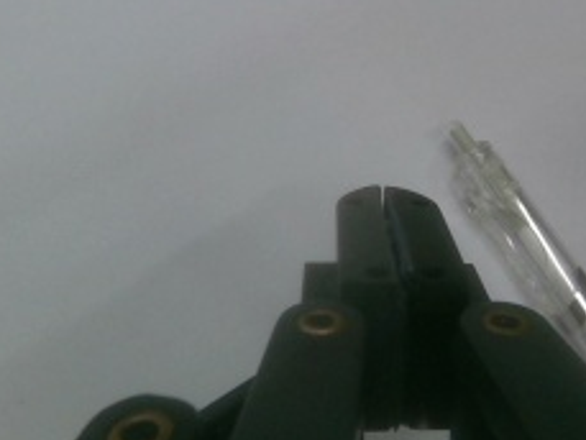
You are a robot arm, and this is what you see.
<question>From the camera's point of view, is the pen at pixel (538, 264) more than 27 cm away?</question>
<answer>No</answer>
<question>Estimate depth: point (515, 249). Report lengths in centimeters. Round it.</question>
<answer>About 15 cm</answer>
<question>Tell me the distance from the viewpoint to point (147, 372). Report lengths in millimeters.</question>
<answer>About 122 mm</answer>
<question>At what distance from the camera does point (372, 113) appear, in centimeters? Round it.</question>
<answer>About 17 cm</answer>
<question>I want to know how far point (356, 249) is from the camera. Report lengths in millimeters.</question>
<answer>About 86 mm</answer>
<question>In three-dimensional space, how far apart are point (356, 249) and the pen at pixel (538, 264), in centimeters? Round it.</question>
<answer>About 8 cm</answer>
